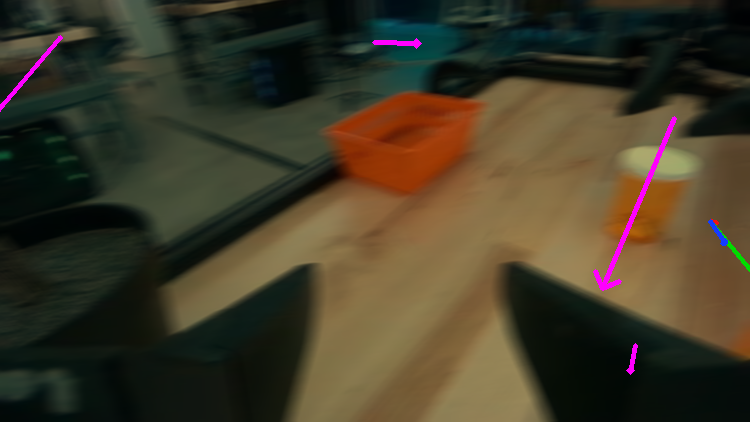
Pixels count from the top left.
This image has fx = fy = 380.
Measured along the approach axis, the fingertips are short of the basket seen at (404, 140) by 40 centimetres.
